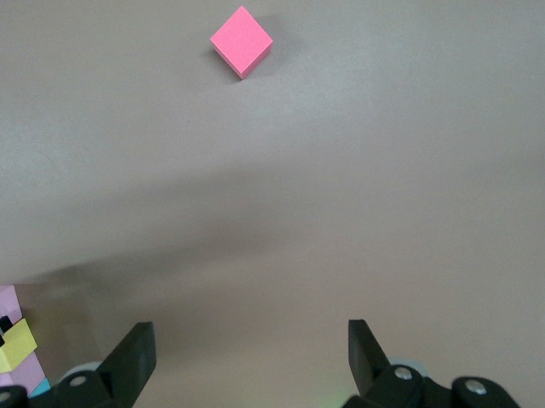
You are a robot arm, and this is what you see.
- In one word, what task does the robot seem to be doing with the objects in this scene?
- Stacking
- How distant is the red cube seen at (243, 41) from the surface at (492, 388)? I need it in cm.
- Around 43.8 cm, point to point.
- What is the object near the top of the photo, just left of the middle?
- A pink cube
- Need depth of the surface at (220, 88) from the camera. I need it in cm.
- Estimated at 49.5 cm.
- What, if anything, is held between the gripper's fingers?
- The gripper isn't holding anything between its fingers.
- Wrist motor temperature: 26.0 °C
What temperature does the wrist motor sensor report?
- The wrist motor sensor reports 26.0 °C.
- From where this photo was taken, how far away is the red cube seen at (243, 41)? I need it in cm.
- Maybe 42.6 cm.
